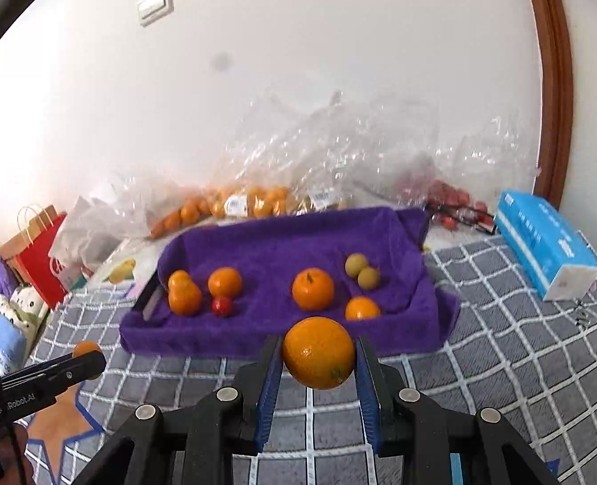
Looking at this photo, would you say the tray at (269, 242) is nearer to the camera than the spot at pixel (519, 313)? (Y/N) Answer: N.
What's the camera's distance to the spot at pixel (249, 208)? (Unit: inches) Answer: Around 18.5 inches.
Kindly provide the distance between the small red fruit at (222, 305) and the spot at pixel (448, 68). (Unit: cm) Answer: Around 54.2 centimeters.
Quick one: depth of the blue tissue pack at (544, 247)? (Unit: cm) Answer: Around 20.7 centimeters.
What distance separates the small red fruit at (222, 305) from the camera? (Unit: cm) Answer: Around 28.1 centimeters.
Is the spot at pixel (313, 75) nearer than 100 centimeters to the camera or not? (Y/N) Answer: Y.
